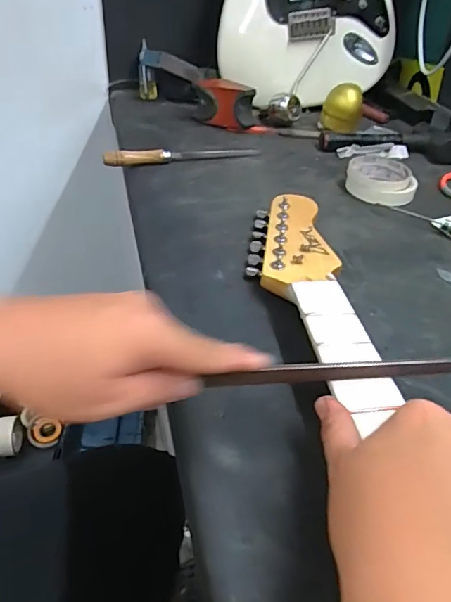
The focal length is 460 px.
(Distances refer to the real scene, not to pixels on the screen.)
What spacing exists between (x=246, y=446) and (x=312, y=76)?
0.73 meters

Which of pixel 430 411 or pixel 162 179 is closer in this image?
pixel 430 411

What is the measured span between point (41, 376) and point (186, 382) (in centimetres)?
8.9

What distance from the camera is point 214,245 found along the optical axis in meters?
0.52

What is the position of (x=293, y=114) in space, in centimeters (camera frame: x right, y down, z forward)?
(11.8, -32.2, 80.1)

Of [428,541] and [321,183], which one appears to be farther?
[321,183]

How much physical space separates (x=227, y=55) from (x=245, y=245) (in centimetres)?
50.8

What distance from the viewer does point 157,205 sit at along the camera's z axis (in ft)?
1.88

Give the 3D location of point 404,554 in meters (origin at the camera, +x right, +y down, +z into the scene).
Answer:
(0.077, 0.110, 0.198)

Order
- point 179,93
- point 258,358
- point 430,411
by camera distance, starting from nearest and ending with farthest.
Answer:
point 430,411, point 258,358, point 179,93

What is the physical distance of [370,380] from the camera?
0.33m

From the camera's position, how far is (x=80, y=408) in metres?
0.25

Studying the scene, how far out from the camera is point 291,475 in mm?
303

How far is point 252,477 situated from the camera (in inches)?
11.90

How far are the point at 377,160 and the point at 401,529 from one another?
0.57 meters

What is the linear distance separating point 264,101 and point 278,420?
0.70 m

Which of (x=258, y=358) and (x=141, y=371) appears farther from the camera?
(x=258, y=358)

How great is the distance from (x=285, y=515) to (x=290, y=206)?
35.2 cm

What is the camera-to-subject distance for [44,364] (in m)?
0.25

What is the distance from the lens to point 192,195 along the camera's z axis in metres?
0.60

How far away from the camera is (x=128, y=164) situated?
2.108 feet

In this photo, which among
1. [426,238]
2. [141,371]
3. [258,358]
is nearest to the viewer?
[141,371]

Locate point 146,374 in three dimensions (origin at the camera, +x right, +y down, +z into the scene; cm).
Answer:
(-4.7, 4.4, 27.3)
